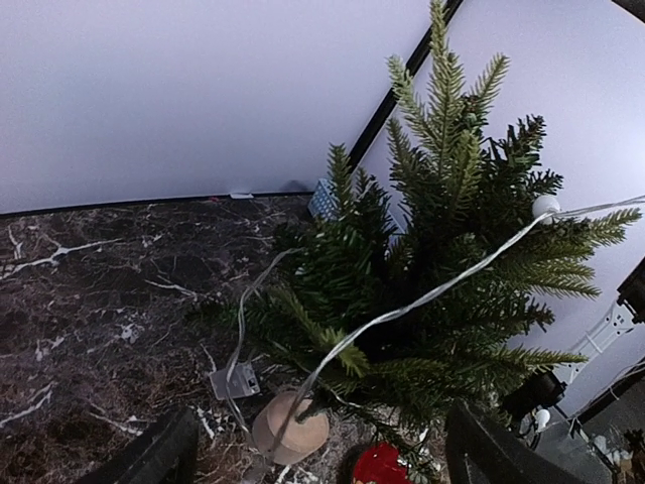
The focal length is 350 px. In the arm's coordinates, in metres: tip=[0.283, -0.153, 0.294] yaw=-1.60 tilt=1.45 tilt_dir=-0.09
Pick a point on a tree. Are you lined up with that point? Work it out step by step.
Tree: at (469, 186)
Going straight down, the gripper lands: below the image
Offset right in the image ≈ 0.061 m
Offset up in the image ≈ 0.118 m
Image right, in the arm's axes = (cos(yaw), sin(yaw)) = (cos(-1.60), sin(-1.60)) = (-0.029, -1.000)
Image up, in the arm's axes = (-sin(yaw), cos(yaw)) = (1.000, -0.029)
Move = offset right × image right + offset up × image up = 0.061 × (-0.029, -1.000) + 0.118 × (1.000, -0.029) = (0.116, -0.064) m
Target = tip + move = (0.283, -0.153) + (0.116, -0.064) = (0.399, -0.217) m
Length of the move = √(0.116² + (-0.064)²) = 0.132 m
Lined up (within 0.02 m)? 0.132 ≥ 0.02, so no
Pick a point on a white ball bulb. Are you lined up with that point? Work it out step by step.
White ball bulb: at (545, 202)
Going straight down, the gripper lands: below the image
Offset right in the image ≈ 0.091 m
Offset up in the image ≈ 0.093 m
Image right, in the arm's axes = (cos(yaw), sin(yaw)) = (cos(-1.60), sin(-1.60)) = (-0.029, -1.000)
Image up, in the arm's axes = (-sin(yaw), cos(yaw)) = (1.000, -0.029)
Move = offset right × image right + offset up × image up = 0.091 × (-0.029, -1.000) + 0.093 × (1.000, -0.029) = (0.090, -0.094) m
Target = tip + move = (0.283, -0.153) + (0.090, -0.094) = (0.373, -0.247) m
Length of the move = √(0.090² + (-0.094)²) = 0.130 m
Lined up (within 0.02 m)? 0.130 ≥ 0.02, so no
